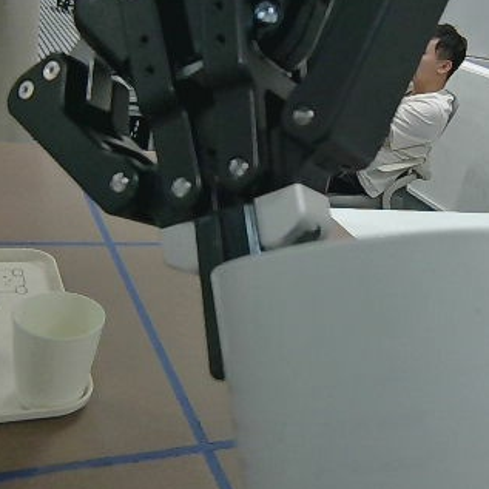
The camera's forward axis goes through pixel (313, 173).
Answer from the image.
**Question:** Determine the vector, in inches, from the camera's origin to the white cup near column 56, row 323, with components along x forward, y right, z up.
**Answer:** (25.1, -9.0, -5.3)

